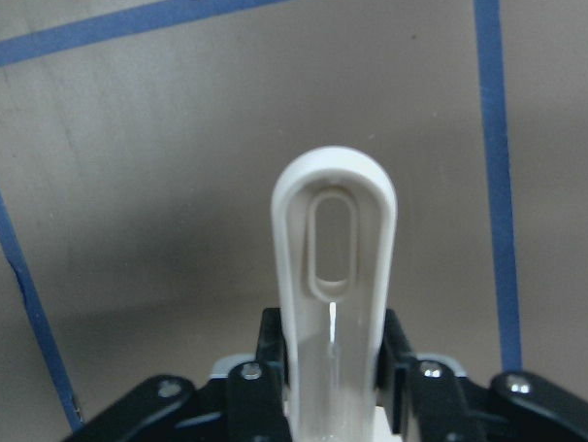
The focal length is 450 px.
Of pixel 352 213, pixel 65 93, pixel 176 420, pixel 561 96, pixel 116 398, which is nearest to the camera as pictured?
pixel 176 420

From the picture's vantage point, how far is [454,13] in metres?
0.182

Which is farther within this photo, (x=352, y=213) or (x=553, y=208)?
(x=553, y=208)

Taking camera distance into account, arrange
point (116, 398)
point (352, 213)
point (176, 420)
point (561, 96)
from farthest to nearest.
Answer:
point (116, 398), point (561, 96), point (352, 213), point (176, 420)

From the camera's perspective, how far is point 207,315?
0.233 meters

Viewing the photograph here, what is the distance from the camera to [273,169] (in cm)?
20.7

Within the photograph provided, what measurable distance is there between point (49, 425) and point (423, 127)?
0.262 m

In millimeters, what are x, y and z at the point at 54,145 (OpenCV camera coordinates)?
(-113, -36, 215)

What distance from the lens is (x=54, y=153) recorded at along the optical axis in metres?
0.216

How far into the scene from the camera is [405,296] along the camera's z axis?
219 mm

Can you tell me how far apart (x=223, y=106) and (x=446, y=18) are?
100 mm

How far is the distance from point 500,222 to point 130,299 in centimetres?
18.4

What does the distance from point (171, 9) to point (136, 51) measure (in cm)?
2.4

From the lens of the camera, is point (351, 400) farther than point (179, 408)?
Yes

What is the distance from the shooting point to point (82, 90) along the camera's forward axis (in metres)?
0.206

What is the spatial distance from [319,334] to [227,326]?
0.279ft

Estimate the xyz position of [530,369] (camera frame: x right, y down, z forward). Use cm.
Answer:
(11.7, 7.4, 22.3)

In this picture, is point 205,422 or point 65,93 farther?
point 65,93

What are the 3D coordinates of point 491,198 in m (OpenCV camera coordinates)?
(0.088, -0.010, 0.201)

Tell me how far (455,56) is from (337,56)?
1.92 inches

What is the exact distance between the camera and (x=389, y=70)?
0.625 feet

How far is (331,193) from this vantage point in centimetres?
14.8

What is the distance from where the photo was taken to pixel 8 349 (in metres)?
0.251
